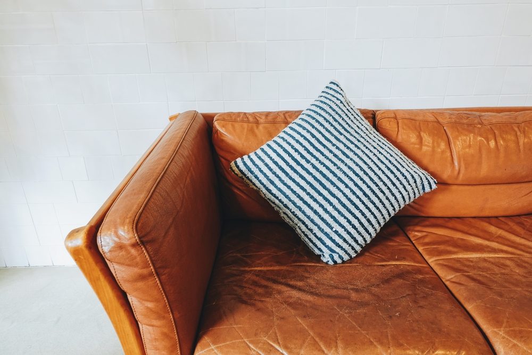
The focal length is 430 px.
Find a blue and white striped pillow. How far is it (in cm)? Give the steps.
Location: (333, 176)
Edge pixels: (259, 148), (403, 205)
Span in pixels = sqrt((403 - 259)**2 + (205 - 148)**2) = 155 px
Real span ~ 43.4 cm
Depth = focal length * real span / span in pixels = 430 * 43.4 / 155 = 120.4 cm
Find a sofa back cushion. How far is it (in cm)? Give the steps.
Location: (246, 142)
Edge pixels: (226, 217), (265, 112)
Span in pixels = sqrt((265 - 226)**2 + (217 - 112)**2) = 112 px
Real span ~ 35.4 cm
Depth = focal length * real span / span in pixels = 430 * 35.4 / 112 = 135.9 cm
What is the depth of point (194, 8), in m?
1.526
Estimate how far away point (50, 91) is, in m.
1.608
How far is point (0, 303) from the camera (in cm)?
164.0
